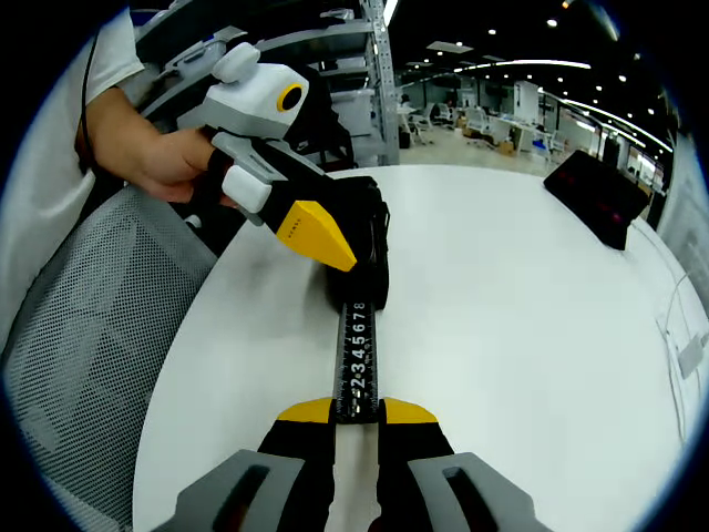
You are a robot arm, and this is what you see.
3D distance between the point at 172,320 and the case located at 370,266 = 24.3 cm.
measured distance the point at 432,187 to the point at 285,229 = 30.6 cm.
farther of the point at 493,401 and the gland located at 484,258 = Not in the image.
